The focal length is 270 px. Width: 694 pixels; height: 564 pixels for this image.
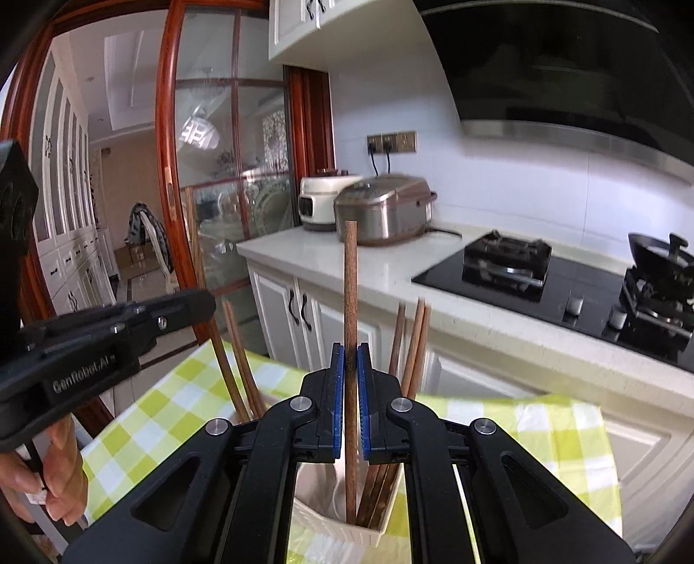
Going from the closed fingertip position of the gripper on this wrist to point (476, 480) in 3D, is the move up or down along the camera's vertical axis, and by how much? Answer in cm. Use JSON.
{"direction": "down", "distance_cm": 1.7}

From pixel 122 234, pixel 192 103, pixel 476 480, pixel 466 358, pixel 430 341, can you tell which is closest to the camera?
pixel 476 480

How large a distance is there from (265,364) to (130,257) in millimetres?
5369

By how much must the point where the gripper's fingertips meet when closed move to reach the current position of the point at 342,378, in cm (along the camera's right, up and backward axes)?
(-0.4, 0.2, 3.3)

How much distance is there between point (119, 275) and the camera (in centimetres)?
344.4

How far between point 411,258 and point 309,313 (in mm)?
351

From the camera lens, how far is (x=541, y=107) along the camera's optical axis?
0.471m

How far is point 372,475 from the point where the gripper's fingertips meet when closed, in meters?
0.130

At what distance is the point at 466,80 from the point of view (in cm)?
55.3

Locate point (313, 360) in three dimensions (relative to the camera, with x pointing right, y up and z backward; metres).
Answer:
(-0.123, -0.260, -0.915)

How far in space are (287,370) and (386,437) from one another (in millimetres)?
426

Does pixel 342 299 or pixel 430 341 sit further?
pixel 342 299

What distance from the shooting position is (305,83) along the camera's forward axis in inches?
43.61

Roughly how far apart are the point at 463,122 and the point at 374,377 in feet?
2.962

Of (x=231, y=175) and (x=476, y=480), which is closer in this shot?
(x=476, y=480)

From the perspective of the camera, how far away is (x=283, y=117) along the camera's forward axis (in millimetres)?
1167

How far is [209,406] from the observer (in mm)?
375

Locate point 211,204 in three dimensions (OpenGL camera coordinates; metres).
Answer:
(-0.609, 0.366, -1.034)

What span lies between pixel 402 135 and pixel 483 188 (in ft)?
1.342

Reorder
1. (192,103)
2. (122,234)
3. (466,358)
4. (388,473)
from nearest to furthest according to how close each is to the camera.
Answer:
(388,473) < (466,358) < (192,103) < (122,234)

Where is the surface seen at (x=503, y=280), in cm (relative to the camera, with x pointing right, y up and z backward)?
(34.6, 1.5, -52.7)

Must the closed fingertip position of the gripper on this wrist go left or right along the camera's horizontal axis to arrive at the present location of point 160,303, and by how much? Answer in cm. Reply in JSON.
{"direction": "left", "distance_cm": 9.7}

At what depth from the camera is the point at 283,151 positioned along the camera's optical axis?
124.5 cm

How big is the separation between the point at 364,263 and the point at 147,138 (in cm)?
527.3

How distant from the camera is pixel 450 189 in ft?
3.032

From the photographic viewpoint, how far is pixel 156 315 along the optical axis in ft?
0.339

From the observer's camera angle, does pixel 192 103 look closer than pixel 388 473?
No
